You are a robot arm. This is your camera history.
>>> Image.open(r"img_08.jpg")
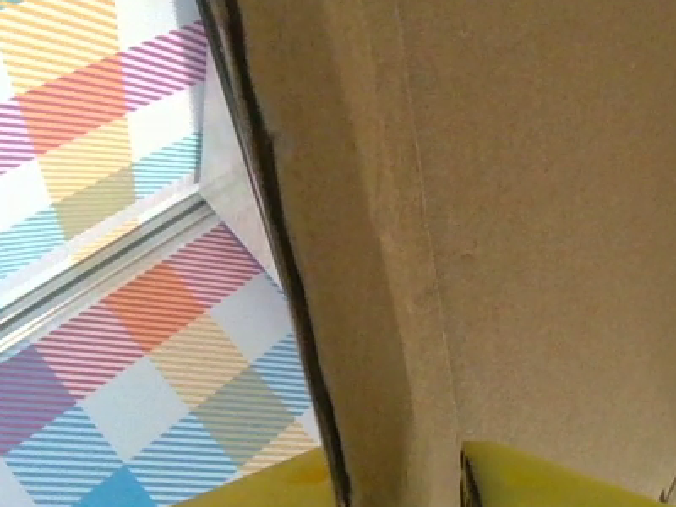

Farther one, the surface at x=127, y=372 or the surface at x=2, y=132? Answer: Looks like the surface at x=127, y=372.
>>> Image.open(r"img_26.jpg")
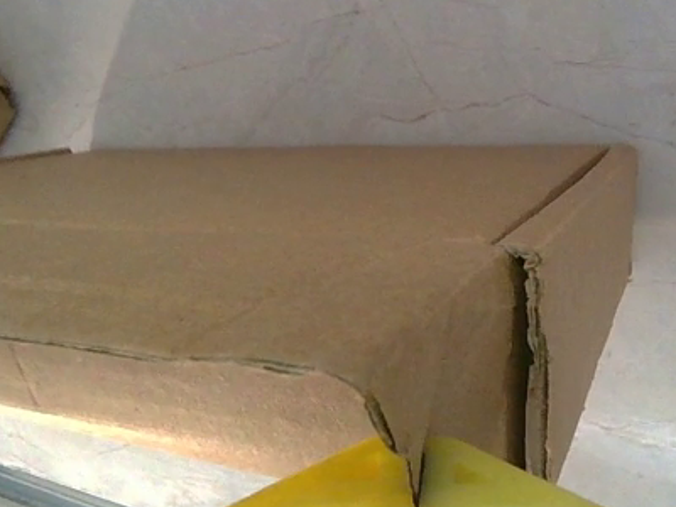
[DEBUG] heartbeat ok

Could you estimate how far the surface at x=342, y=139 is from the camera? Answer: Roughly 29.8 cm.
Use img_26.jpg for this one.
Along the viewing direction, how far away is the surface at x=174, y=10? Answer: 32.6 cm from the camera.
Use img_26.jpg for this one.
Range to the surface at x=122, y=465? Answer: Somewhere near 40.7 cm.
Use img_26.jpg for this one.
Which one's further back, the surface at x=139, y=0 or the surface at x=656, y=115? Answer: The surface at x=139, y=0, by depth.
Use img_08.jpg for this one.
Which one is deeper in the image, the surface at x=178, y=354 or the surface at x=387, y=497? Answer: The surface at x=178, y=354 is the more distant one.
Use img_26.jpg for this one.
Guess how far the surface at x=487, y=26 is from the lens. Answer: Maybe 25.7 cm.
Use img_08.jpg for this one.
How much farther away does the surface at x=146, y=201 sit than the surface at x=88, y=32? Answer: It's 28.7 cm deeper.
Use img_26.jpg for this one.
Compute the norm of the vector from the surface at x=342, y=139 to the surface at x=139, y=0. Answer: Straight line: 13.1 cm.
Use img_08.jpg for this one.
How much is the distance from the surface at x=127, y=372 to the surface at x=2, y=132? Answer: About 35.3 cm apart.
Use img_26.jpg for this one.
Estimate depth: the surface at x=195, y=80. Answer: I'd estimate 32.9 cm.
